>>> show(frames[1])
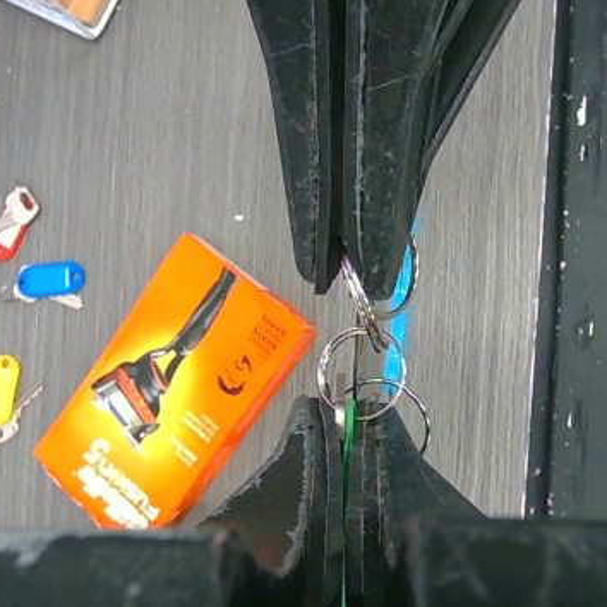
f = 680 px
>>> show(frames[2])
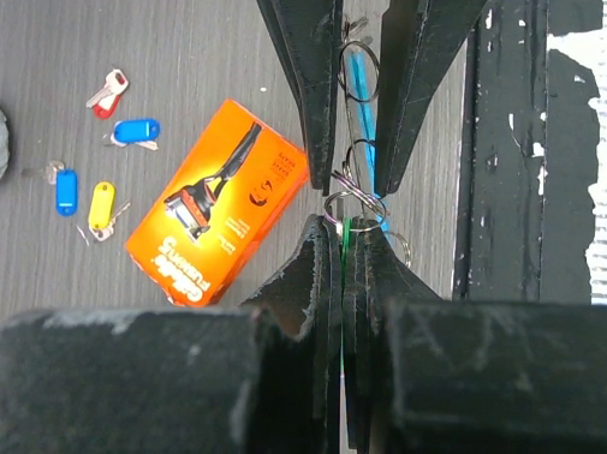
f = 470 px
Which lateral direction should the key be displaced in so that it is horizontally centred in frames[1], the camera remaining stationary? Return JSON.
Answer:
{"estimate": "right"}
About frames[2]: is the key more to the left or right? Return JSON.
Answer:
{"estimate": "left"}
